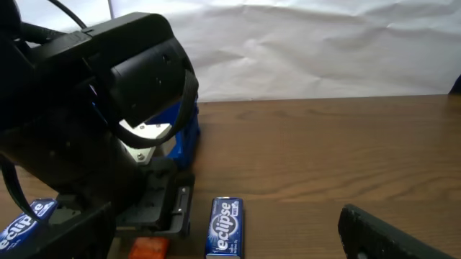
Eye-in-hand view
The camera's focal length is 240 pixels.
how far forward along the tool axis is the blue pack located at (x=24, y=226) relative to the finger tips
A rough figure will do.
112 millimetres
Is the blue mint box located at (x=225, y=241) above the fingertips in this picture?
no
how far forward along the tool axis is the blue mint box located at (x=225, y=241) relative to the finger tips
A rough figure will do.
88 millimetres
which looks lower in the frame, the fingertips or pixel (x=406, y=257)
pixel (x=406, y=257)
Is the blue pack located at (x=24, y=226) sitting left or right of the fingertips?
left
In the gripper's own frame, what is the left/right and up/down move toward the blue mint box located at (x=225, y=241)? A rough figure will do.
left by 6 millimetres and down by 143 millimetres
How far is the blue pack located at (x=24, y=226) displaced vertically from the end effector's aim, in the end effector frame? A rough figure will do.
down by 156 millimetres
